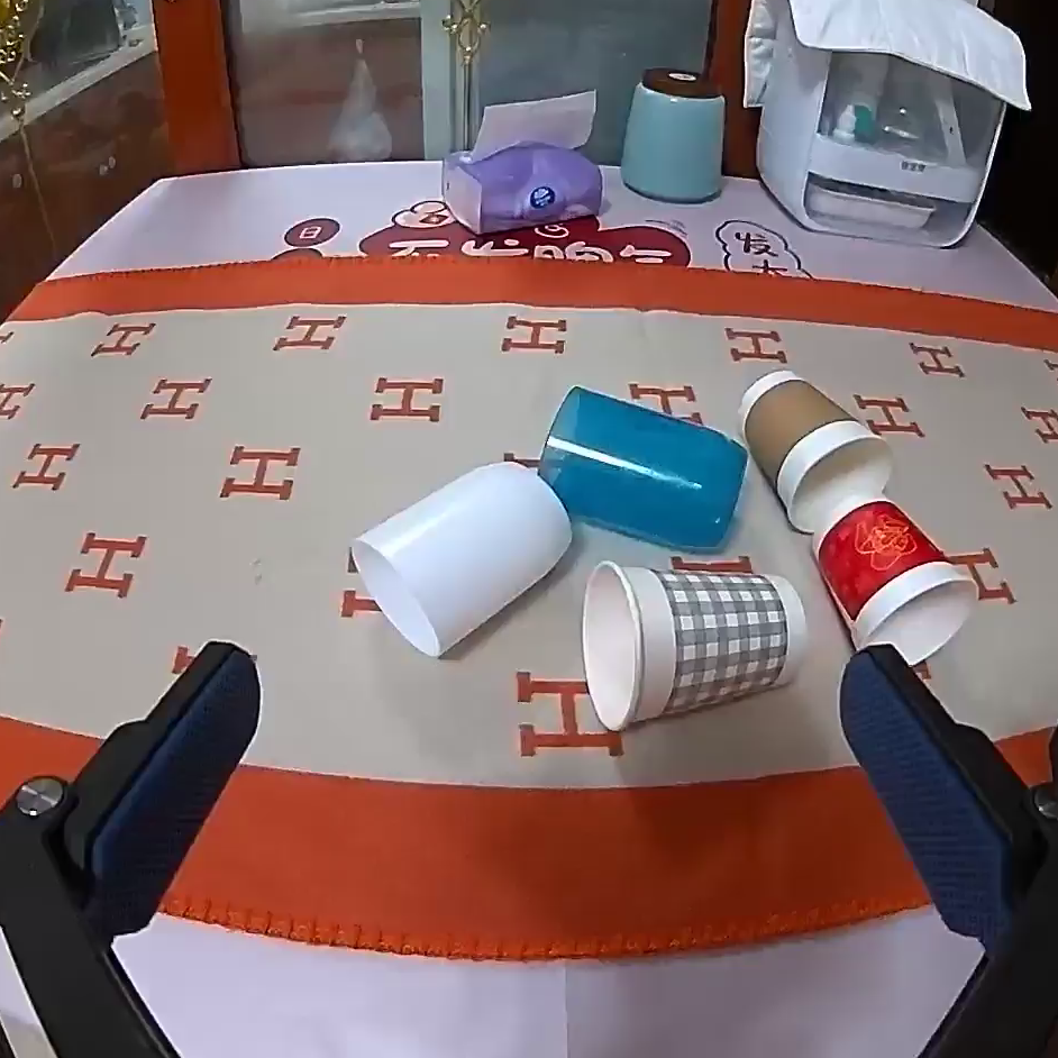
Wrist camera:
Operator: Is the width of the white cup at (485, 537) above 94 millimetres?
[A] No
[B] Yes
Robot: [A] No
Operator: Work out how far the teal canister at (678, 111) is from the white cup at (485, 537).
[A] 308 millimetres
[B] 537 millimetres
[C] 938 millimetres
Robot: [B] 537 millimetres
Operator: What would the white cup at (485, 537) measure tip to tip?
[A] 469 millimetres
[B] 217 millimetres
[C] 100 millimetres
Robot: [C] 100 millimetres
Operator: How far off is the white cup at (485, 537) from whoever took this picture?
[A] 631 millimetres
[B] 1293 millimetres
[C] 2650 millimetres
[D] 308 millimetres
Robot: [D] 308 millimetres
